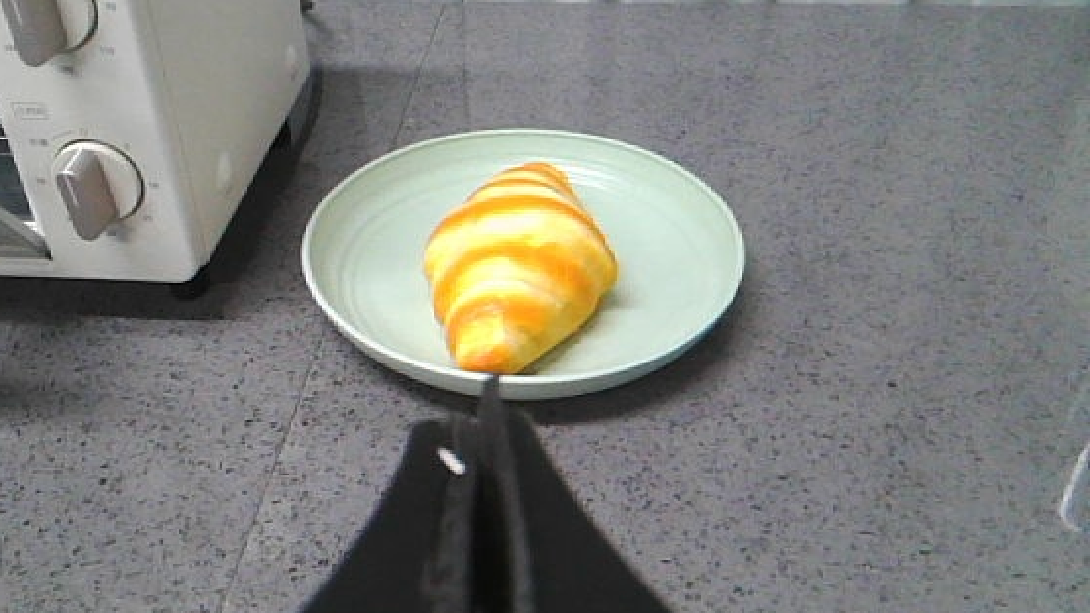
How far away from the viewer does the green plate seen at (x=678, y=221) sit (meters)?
0.460
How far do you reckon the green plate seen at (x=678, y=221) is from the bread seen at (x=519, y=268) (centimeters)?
11.3
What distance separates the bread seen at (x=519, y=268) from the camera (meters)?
0.383
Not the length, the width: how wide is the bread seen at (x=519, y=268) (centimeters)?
7.7
